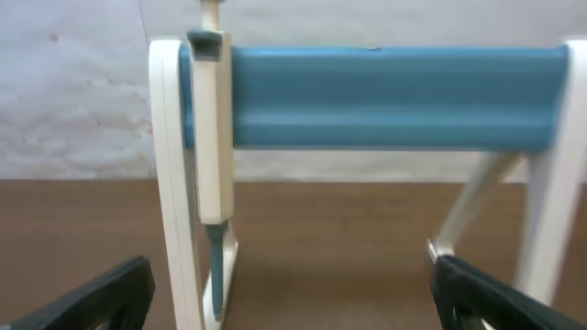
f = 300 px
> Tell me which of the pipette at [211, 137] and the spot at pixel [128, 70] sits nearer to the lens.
That would be the pipette at [211, 137].
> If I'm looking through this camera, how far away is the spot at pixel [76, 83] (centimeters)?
The spot at pixel [76, 83] sits about 49.4 cm away.
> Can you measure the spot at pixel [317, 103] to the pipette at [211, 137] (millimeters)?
They're about 81 mm apart.
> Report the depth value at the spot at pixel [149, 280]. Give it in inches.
3.8 in, roughly.
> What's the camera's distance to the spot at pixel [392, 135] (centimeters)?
Roughly 22.1 cm from the viewpoint.
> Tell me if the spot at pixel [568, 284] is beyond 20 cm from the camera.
Yes.
